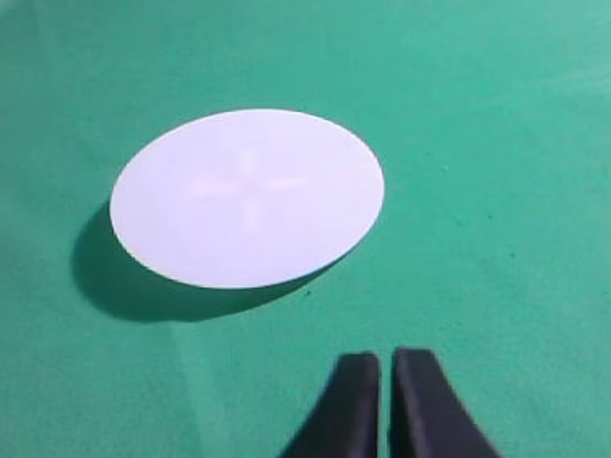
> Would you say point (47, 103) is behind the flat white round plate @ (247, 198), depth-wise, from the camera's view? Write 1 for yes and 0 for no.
1
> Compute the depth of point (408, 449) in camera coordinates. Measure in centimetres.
9.0 centimetres
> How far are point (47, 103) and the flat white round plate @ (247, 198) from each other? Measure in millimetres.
178 millimetres
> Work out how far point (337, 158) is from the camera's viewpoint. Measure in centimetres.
36.2 centimetres
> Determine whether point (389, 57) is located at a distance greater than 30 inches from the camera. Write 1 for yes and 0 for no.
0
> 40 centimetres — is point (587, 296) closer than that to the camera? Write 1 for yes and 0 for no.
1
